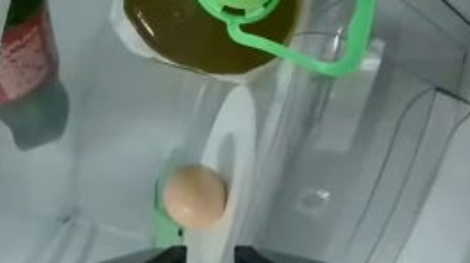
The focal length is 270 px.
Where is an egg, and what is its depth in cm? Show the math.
Position in the image: (195, 194)
Edges: (194, 165), (194, 229)
Apparent size = 229 - 165 = 64 px
Actual size ≈ 4.1 cm
Depth = focal length * actual size / apparent size = 270 * 4.1 / 64 = 17.3 cm
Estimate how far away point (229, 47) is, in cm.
12.5
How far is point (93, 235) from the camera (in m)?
0.410
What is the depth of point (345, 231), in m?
0.158
